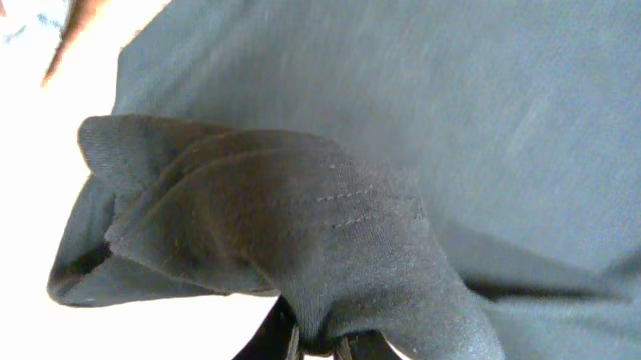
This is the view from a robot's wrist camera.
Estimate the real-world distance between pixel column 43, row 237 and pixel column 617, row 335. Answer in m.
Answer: roughly 0.380 m
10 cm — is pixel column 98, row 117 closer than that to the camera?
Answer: no
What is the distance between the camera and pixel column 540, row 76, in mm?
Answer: roughly 210 mm
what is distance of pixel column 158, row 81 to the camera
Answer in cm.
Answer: roughly 18.3 cm
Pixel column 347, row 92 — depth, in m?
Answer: roughly 0.197 m
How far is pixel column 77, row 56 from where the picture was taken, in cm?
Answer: roughly 17.6 cm
